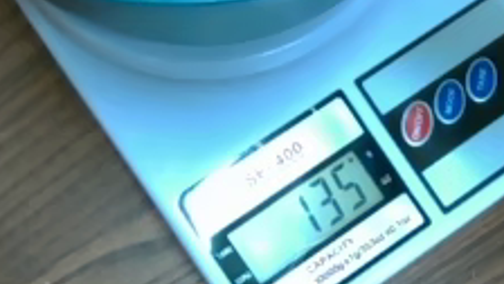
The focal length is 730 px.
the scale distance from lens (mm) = 249
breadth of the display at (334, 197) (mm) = 20
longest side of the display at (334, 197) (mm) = 51
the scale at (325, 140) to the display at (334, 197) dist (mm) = 19
